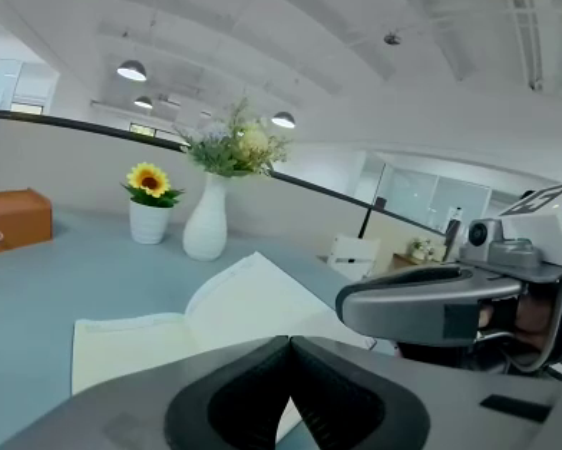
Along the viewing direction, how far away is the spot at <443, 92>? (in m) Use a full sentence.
The depth of the spot at <443, 92> is 2.74 m.
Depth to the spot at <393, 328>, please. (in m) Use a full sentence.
By my estimate, the spot at <393, 328> is 0.10 m from the camera.
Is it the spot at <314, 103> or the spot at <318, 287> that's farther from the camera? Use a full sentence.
Looking at the spot at <314, 103> and the spot at <318, 287>, the one further back is the spot at <314, 103>.
